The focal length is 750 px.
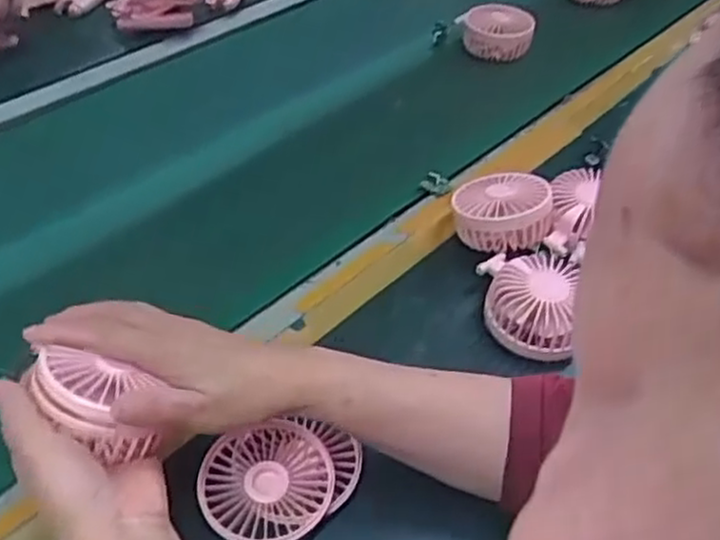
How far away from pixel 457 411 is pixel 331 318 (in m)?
0.173

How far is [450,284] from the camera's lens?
0.663 m

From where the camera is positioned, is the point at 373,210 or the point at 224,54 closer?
the point at 373,210

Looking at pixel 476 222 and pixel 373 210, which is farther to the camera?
pixel 373 210

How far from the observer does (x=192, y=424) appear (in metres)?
0.426

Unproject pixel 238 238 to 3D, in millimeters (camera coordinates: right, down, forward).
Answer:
(-122, -32, 749)

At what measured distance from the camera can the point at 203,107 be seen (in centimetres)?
107.0

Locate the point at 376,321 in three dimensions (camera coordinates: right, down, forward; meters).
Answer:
(0.014, 0.044, 0.629)

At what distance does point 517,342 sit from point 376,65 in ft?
1.524

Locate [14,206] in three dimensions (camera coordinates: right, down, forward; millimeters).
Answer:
(-403, -74, 867)

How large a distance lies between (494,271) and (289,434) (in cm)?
22.7

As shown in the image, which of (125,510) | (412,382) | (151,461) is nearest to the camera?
(125,510)

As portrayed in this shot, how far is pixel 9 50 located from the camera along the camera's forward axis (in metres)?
0.925

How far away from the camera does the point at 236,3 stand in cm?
104.0

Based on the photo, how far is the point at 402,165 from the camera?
33.44 inches

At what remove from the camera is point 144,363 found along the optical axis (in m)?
0.445

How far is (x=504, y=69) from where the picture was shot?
0.929 meters

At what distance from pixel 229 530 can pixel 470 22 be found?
0.708 meters

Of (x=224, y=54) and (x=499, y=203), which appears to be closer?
(x=499, y=203)

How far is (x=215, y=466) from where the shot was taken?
508mm

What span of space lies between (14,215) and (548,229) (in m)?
0.607

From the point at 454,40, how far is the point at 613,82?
201mm

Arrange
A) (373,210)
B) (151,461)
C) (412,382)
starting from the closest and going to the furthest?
(151,461) < (412,382) < (373,210)
